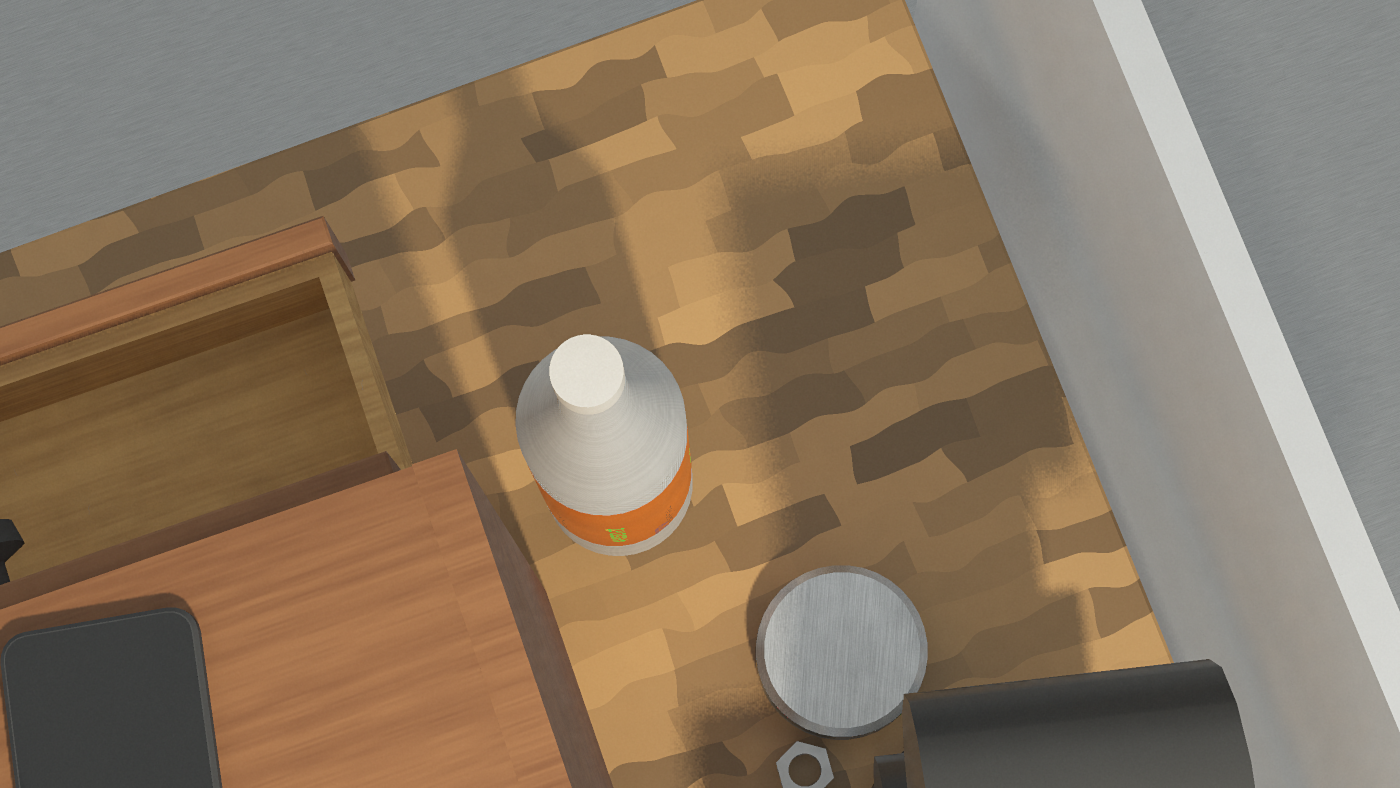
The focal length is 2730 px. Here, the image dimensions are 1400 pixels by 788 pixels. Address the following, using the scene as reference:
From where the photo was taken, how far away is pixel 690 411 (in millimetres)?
1407

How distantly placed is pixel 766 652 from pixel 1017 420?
0.595 feet

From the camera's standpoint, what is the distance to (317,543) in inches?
37.22

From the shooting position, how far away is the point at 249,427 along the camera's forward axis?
1126mm

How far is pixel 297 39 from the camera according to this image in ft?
6.86

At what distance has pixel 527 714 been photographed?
0.93 metres

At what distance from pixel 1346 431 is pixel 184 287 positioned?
117.3cm

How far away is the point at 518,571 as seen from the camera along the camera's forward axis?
1.12 m

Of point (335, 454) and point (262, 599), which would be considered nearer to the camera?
point (262, 599)

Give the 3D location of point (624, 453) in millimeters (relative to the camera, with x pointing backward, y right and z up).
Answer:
(-1182, -33, -26)

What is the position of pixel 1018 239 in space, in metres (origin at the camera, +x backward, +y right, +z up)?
(-1.592, 0.185, 0.090)

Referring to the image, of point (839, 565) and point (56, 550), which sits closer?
point (56, 550)

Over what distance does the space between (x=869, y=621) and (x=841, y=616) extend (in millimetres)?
14

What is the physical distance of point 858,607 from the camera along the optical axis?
4.438 ft

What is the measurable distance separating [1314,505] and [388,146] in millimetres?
532

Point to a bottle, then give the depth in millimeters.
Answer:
[607, 443], 1171 millimeters

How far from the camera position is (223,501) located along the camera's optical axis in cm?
112.0

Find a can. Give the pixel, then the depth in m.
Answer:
(840, 652), 1.349 m

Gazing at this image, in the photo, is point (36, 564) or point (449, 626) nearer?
point (449, 626)
